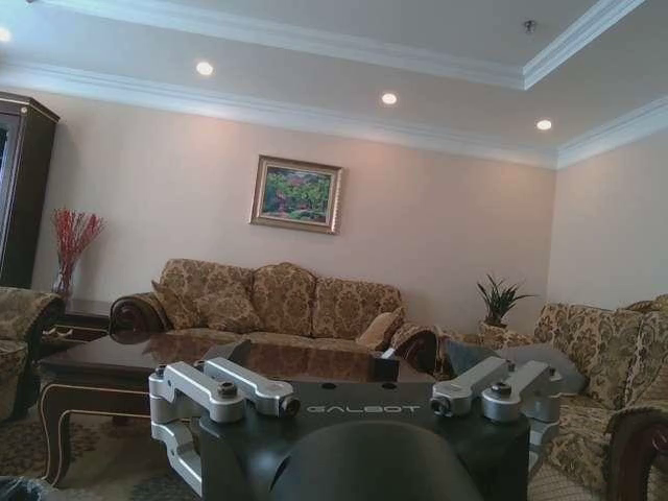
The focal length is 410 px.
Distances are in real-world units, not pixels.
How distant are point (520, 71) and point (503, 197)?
1.312 metres

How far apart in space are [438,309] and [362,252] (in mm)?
899

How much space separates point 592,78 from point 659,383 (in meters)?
2.243

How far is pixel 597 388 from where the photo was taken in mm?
2150

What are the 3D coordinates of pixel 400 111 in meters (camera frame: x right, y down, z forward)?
(0.644, -1.280, 3.648)

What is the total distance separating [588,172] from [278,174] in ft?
9.178

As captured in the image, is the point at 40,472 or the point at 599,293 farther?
the point at 599,293

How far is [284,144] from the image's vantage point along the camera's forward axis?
148.55 inches

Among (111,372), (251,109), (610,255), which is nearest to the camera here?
(111,372)

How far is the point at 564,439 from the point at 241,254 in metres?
2.816

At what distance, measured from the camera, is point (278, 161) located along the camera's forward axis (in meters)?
3.743

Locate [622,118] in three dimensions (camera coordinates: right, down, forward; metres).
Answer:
(2.369, -1.091, 3.247)

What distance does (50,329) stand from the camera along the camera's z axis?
237.9 centimetres

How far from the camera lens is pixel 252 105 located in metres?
3.736

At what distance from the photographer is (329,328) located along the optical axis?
3.366 metres

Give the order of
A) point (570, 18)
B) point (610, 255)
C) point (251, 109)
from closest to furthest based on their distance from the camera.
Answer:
point (570, 18) → point (610, 255) → point (251, 109)

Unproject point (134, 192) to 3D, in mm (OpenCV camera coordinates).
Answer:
(-1720, -543, 3600)

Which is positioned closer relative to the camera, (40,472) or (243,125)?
(40,472)

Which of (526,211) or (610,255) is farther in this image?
(526,211)

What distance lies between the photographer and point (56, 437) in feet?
5.089

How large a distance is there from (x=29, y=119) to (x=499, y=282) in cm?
427.1

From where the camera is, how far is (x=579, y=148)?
376.6 centimetres

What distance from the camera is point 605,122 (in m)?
3.390
